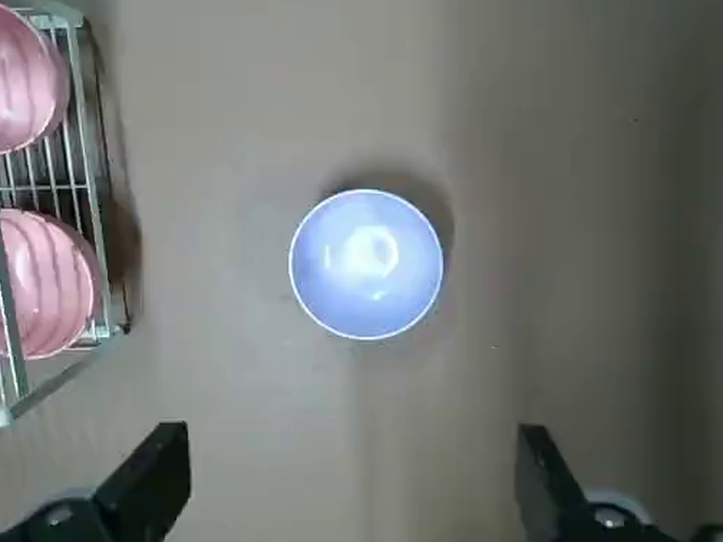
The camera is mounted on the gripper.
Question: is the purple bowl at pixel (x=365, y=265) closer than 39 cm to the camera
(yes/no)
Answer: No.

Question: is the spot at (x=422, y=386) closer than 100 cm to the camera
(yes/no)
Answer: Yes.

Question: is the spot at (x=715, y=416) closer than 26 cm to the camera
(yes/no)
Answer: No.

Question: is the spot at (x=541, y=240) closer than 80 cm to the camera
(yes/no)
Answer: Yes.

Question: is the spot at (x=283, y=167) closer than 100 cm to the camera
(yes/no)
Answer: Yes.

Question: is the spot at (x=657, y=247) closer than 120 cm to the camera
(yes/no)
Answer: Yes.

